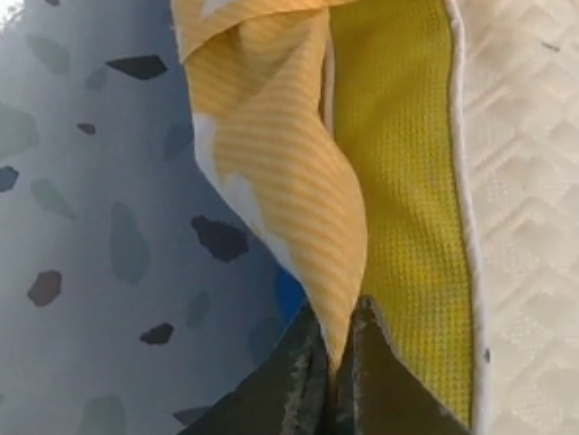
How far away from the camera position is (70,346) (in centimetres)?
21.9

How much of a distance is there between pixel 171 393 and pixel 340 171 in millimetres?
118

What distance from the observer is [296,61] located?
158 mm

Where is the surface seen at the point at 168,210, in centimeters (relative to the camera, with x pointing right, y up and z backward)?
(-3.6, 0.2, -23.8)

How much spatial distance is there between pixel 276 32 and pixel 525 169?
74 mm

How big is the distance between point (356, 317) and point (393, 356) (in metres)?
0.020

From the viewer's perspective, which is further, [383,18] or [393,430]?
[383,18]

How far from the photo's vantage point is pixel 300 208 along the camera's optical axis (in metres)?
0.138

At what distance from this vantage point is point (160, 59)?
240 mm

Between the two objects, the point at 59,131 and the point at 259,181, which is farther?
the point at 59,131

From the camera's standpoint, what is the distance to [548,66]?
0.204 meters

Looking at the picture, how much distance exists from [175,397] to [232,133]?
10.9 cm

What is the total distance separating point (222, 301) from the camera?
0.805 ft

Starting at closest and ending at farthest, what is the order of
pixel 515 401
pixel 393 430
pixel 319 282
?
pixel 393 430 → pixel 319 282 → pixel 515 401

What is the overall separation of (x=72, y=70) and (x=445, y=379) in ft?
0.449

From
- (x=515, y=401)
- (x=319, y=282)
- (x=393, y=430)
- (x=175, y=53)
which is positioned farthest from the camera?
(x=175, y=53)

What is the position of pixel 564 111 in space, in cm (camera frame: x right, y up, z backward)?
(7.7, 3.0, -20.4)

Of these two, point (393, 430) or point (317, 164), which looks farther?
point (317, 164)

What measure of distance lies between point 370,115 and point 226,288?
0.085m

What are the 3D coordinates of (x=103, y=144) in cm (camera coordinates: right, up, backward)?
(-5.3, 2.2, -22.8)

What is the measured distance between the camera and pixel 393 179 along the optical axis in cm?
18.2

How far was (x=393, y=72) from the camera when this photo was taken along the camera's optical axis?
0.626 ft

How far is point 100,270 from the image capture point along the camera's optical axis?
8.87 inches
